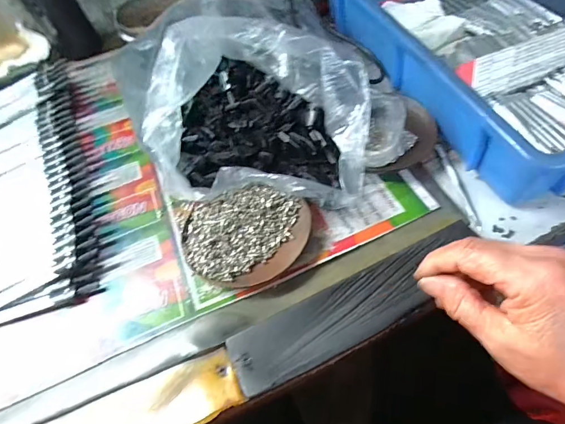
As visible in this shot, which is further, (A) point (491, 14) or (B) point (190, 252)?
(A) point (491, 14)

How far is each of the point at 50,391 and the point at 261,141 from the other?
26.6 centimetres

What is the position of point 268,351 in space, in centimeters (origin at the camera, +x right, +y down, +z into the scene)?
(-0.9, 10.6, 25.7)

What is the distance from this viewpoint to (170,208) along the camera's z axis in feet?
1.219

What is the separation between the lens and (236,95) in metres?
0.420

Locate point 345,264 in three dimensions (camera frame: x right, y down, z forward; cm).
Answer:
(5.7, 4.8, 30.1)

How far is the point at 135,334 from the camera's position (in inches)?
11.56

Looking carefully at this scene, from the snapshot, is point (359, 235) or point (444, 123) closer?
point (359, 235)

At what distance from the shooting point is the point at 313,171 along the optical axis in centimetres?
34.2

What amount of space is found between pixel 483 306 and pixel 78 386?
297 mm

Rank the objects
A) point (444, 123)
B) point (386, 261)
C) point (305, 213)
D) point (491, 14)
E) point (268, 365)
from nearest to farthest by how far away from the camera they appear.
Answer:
1. point (268, 365)
2. point (386, 261)
3. point (305, 213)
4. point (444, 123)
5. point (491, 14)

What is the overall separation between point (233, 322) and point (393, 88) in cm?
32.3

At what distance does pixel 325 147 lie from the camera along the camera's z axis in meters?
0.344

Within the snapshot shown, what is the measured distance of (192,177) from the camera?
34.6 centimetres

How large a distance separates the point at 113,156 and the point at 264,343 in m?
0.298

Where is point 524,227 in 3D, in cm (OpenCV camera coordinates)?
(21.8, 1.5, 28.9)

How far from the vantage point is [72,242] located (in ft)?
1.118

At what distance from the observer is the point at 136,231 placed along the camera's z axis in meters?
0.358

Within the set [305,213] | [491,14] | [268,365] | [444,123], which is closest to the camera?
[268,365]

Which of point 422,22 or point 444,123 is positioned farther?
point 422,22

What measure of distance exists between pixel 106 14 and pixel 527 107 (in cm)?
60.7

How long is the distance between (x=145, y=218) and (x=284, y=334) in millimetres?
194

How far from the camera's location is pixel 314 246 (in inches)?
12.18
